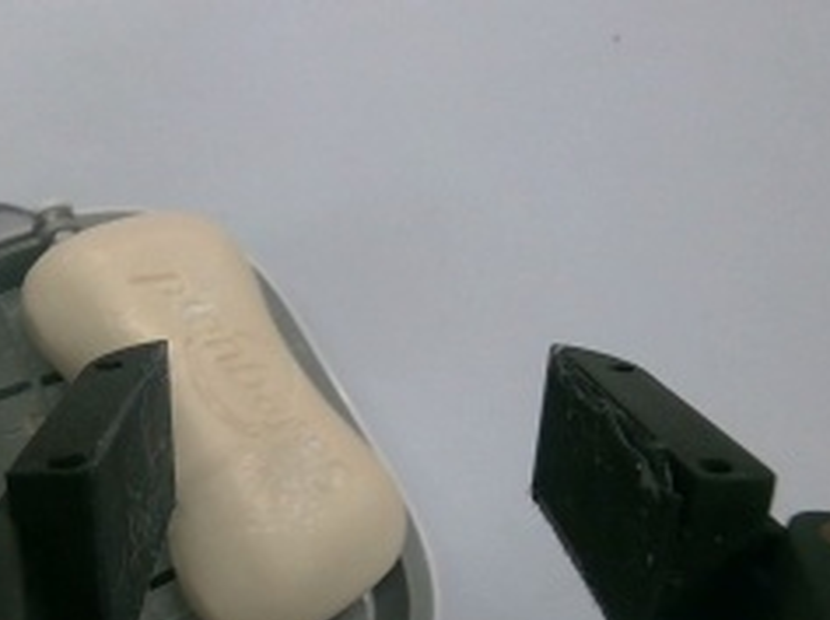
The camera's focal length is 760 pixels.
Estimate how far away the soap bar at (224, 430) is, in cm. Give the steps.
True size ≈ 8.7 cm
Edge pixels: (103, 224), (335, 616)
Size in pixels = √((335 − 103)² + (616 − 224)²) = 456 px
Depth = focal length × true size / size in pixels = 760 × 8.7 / 456 = 14.5 cm
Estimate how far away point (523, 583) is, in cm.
20.1
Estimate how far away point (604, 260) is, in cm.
23.1
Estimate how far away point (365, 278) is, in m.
0.218
